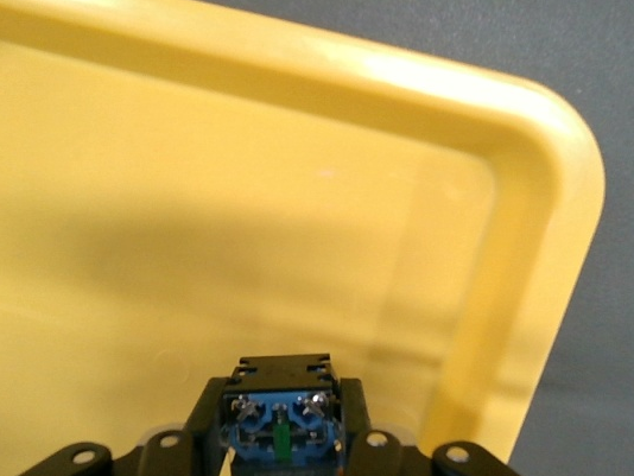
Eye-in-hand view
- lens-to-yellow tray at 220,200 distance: 18 centimetres
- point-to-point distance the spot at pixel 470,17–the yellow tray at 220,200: 11 centimetres
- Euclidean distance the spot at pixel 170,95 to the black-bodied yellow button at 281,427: 12 centimetres
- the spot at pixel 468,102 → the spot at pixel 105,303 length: 16 centimetres
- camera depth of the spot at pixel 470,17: 16 centimetres
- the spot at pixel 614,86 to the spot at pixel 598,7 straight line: 3 centimetres
